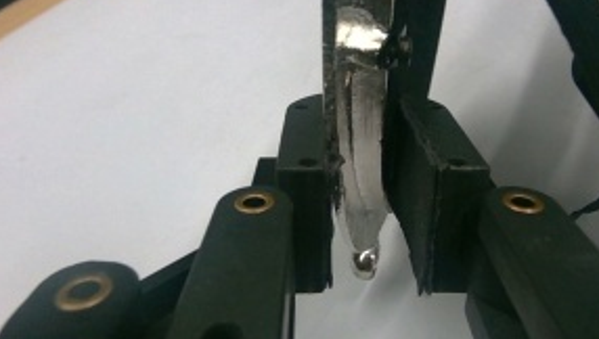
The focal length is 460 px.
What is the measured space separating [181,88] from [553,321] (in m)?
0.235

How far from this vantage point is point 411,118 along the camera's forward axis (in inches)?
3.72

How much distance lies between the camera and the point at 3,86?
11.55 inches

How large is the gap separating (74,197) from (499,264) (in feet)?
0.656

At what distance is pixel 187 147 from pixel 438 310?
138mm

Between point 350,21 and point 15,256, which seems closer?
point 350,21

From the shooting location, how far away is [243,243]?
0.224ft

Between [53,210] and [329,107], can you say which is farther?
[53,210]

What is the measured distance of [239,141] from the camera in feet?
0.722

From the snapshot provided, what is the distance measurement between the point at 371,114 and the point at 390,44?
0.56 inches

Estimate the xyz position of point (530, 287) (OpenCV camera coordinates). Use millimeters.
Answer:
(30, 15, 57)

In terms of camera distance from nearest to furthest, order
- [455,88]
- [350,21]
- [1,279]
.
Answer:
[350,21] < [1,279] < [455,88]

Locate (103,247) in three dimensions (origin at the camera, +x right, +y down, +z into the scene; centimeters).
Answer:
(-8.0, 3.2, 19.4)

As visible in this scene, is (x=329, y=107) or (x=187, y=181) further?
(x=187, y=181)

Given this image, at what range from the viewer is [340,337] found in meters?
0.150

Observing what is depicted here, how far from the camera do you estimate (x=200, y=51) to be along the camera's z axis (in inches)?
11.02

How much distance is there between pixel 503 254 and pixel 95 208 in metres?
0.187

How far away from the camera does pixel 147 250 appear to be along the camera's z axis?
189mm

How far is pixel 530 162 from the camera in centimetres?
17.9

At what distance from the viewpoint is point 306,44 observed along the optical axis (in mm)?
264

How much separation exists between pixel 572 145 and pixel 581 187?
22 millimetres

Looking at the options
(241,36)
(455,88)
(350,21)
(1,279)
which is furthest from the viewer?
(241,36)

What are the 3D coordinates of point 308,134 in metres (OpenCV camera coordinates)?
(0.002, -0.007, 0.094)
